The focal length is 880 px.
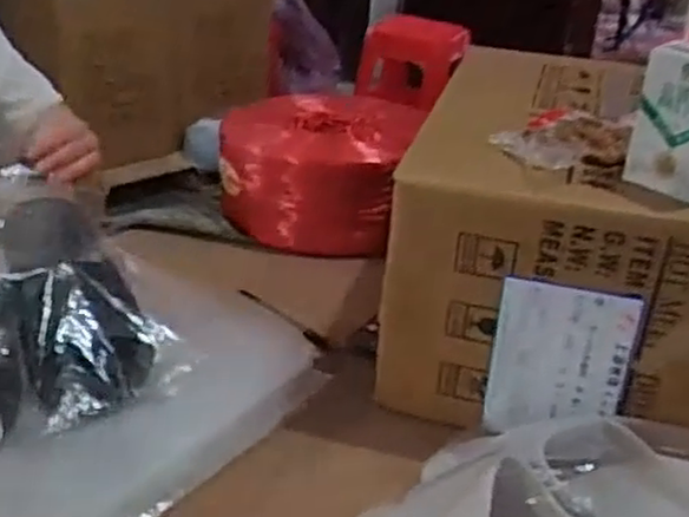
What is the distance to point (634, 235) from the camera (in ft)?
2.059

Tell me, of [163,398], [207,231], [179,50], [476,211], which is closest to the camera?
[476,211]

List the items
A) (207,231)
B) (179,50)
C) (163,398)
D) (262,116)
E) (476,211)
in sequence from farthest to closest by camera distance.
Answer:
(179,50), (262,116), (207,231), (163,398), (476,211)

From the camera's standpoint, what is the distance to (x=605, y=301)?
0.667 metres

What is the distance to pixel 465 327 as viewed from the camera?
0.710 meters

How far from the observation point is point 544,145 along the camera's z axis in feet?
2.210

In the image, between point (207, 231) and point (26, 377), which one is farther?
point (207, 231)

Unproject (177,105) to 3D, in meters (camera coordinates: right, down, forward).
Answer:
(-0.433, -0.397, 2.273)

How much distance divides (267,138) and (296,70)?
64.81 inches

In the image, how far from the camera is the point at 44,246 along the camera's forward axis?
2.724ft

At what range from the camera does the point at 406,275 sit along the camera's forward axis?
70.8 centimetres

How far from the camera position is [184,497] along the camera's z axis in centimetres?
68.1

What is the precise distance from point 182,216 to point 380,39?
150.5 centimetres

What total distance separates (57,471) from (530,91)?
0.534 m

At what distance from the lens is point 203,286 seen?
36.23 inches

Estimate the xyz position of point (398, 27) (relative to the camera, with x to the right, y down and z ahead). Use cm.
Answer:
(14.6, -62.6, 237.7)

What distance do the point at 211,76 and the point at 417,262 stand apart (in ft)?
5.518

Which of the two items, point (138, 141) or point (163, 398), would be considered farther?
point (138, 141)

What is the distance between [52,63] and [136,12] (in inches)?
9.62

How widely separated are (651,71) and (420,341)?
0.274 meters

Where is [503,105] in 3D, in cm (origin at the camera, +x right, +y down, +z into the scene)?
(14.3, -13.8, 79.0)

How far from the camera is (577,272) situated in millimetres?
658
